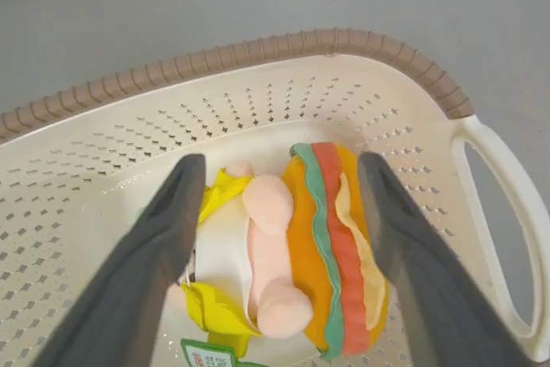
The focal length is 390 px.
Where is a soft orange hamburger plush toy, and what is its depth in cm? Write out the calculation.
Location: (340, 279)
Edge pixels: (309, 144), (356, 353)
Size in the image = sqrt((356 - 309)^2 + (353 - 144)^2) = 214 px
Physical size ≈ 13.5 cm
Distance from the camera = focal length * physical size / size in the image = 390 * 13.5 / 214 = 24.6 cm
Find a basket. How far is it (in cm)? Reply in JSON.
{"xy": [0, 216], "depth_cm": 23.4}
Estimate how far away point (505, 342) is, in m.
0.054
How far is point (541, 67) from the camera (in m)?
0.342
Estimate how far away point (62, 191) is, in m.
0.281
